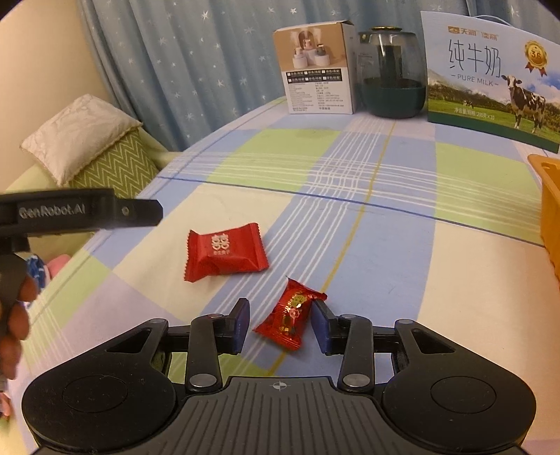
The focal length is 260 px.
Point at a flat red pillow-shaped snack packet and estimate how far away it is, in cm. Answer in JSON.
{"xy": [224, 256], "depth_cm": 20.7}
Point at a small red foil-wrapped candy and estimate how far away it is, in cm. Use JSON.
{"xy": [291, 315], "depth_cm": 16.3}
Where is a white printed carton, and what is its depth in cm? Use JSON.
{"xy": [317, 70], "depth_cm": 40.8}
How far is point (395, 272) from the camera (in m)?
0.186
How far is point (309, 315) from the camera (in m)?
0.172
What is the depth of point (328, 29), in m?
0.340
